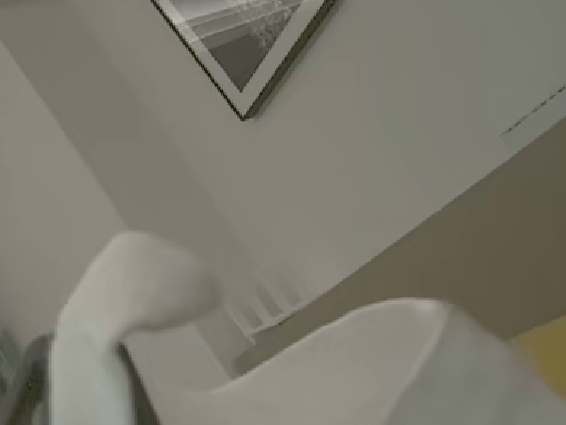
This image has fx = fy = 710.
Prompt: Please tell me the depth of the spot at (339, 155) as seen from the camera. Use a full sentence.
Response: The distance from the camera to the spot at (339, 155) is 1.67 metres.

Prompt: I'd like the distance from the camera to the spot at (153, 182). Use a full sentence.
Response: The camera depth at the spot at (153, 182) is 1.96 metres.

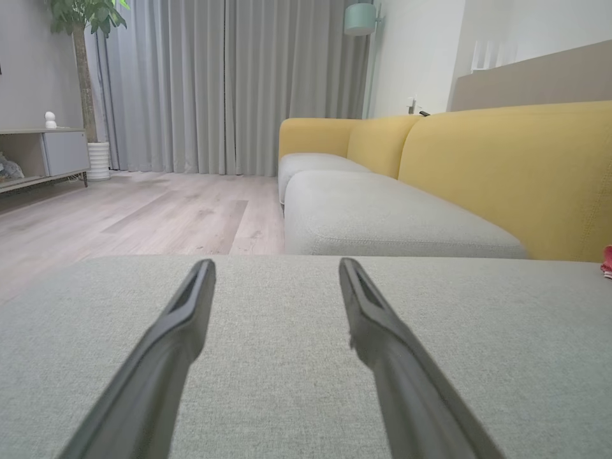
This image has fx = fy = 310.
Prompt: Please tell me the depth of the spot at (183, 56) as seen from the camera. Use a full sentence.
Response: The distance from the camera to the spot at (183, 56) is 3.27 metres.

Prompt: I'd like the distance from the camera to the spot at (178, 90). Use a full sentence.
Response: The camera depth at the spot at (178, 90) is 3.36 metres.

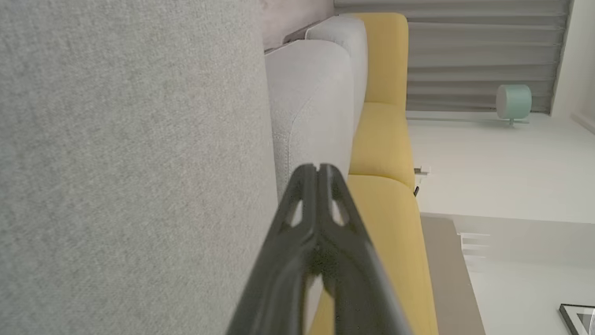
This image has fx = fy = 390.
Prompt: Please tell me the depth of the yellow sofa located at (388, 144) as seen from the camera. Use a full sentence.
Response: The distance from the camera to the yellow sofa located at (388, 144) is 2.04 metres.

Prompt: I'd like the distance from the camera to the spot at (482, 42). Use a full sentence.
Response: The camera depth at the spot at (482, 42) is 3.27 metres.

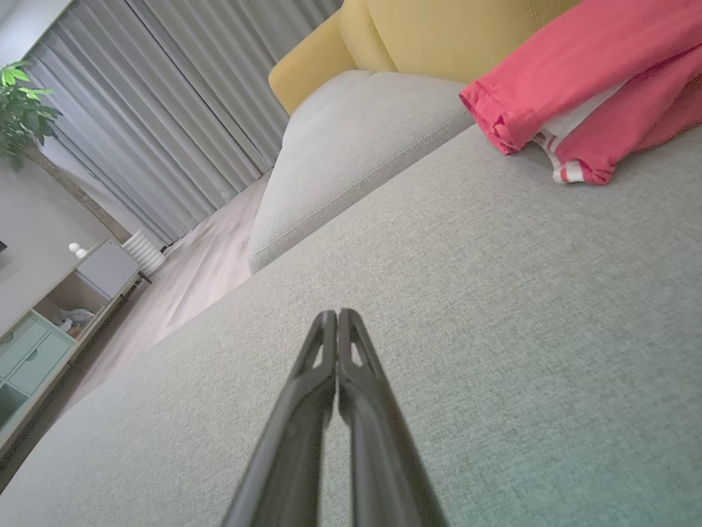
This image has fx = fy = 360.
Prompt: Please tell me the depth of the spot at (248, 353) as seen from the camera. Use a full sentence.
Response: The distance from the camera to the spot at (248, 353) is 0.29 metres.

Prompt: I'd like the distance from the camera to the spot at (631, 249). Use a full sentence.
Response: The camera depth at the spot at (631, 249) is 0.18 metres.

